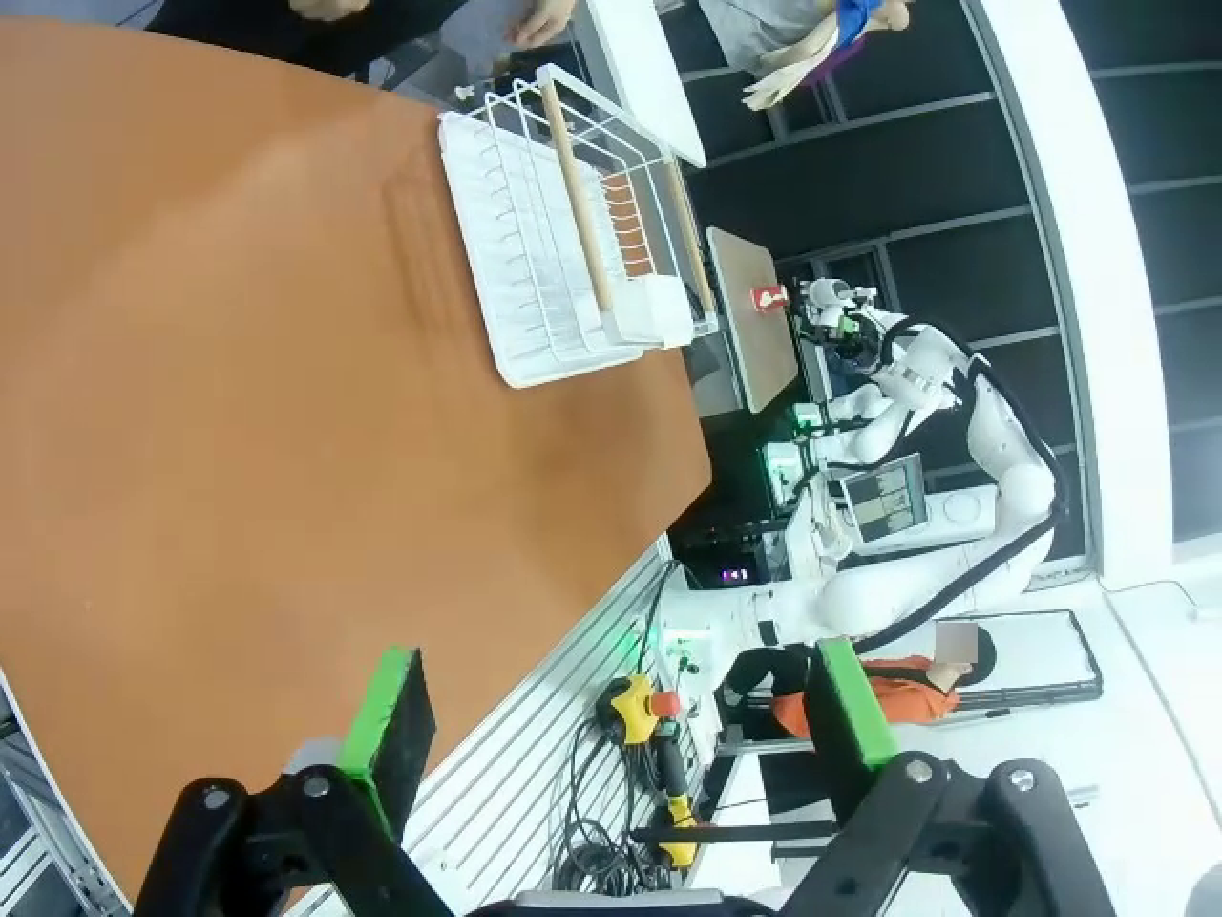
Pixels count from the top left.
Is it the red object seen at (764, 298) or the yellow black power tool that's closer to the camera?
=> The yellow black power tool is the nearer one.
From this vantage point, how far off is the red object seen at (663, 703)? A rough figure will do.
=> Estimated at 0.95 metres.
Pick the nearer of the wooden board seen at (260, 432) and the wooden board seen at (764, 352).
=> It looks like the wooden board seen at (260, 432) is nearer.
